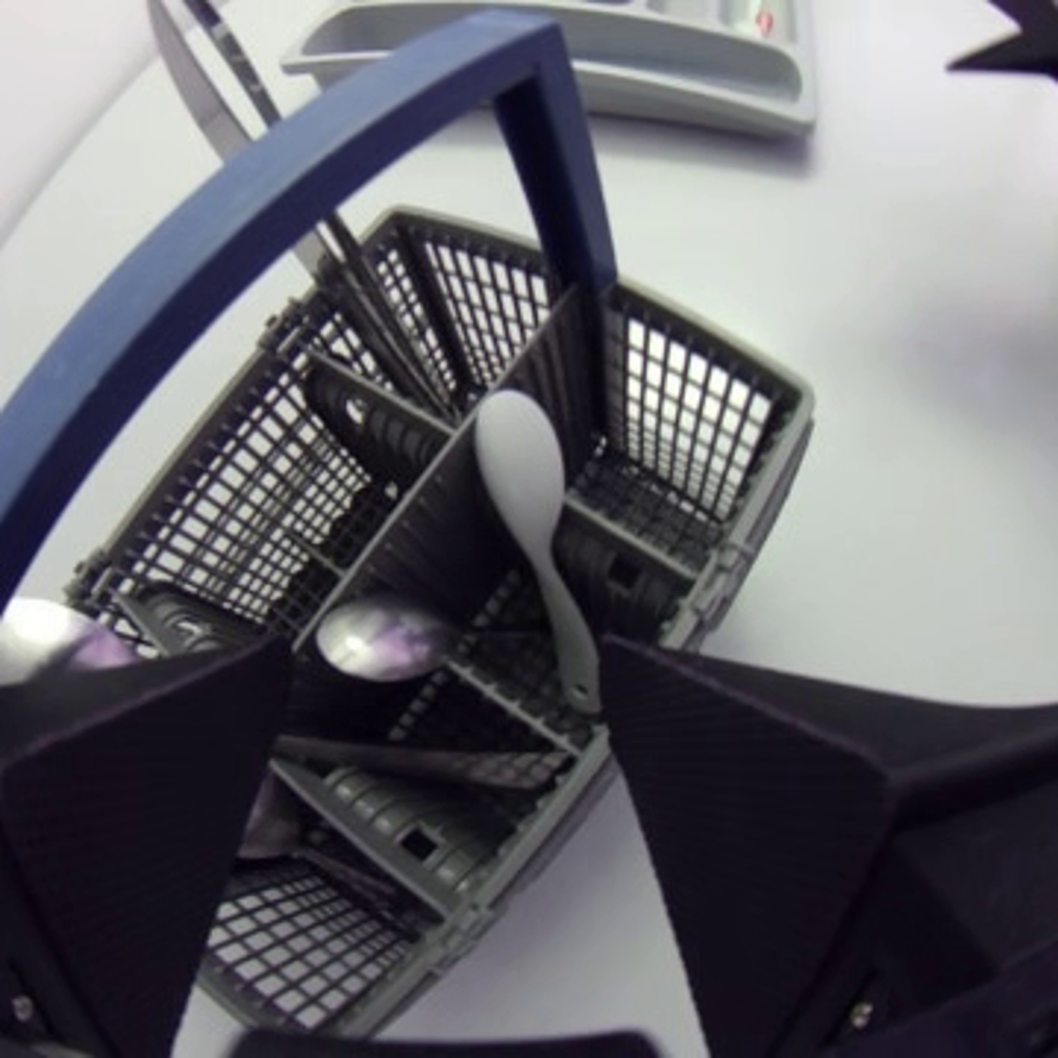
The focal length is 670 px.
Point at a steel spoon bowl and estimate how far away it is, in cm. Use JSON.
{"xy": [383, 633], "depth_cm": 15.5}
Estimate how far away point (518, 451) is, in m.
0.162
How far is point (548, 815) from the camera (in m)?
0.129
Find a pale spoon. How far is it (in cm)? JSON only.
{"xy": [524, 495], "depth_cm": 16.6}
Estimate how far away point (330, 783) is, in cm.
16.5
